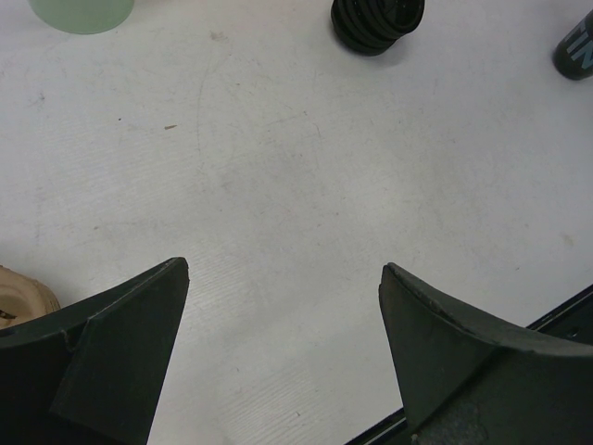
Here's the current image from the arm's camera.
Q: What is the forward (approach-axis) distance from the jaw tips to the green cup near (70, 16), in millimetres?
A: 305 millimetres
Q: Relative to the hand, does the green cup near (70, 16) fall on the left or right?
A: left
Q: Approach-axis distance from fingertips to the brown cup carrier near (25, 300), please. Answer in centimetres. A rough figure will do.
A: 3 centimetres
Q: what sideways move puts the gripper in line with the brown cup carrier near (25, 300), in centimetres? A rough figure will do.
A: left by 18 centimetres
